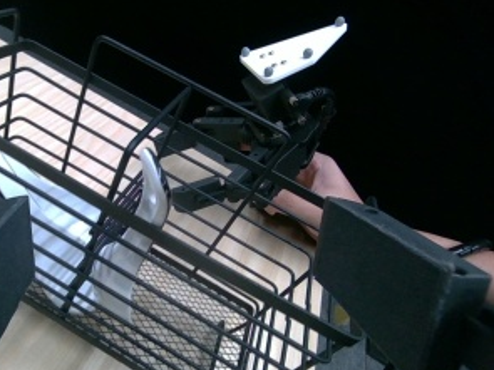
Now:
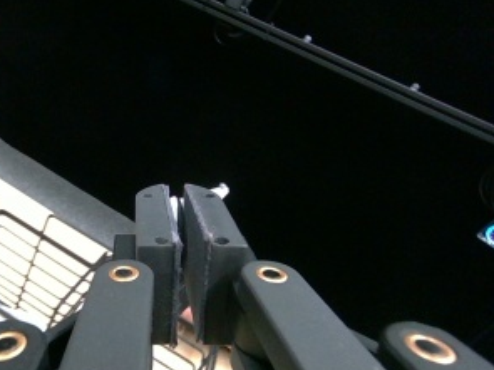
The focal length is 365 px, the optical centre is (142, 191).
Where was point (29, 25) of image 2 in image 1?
out of view
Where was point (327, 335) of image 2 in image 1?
on the gripper
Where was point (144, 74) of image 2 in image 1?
out of view
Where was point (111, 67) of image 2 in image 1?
out of view
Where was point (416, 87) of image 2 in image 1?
out of view
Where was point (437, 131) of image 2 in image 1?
out of view
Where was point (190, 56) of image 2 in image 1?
out of view
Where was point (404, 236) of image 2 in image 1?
out of view
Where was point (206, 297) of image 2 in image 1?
on the gripper
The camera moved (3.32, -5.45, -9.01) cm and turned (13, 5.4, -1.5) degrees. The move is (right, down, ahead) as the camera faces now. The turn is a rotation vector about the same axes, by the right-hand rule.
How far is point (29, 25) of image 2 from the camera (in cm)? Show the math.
In image 1: out of view, so can't triangulate
Estimated depth: about 137.3 cm
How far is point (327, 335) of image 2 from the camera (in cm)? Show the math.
In image 1: it moves with the camera, so can't triangulate
Estimated depth: about 5.4 cm
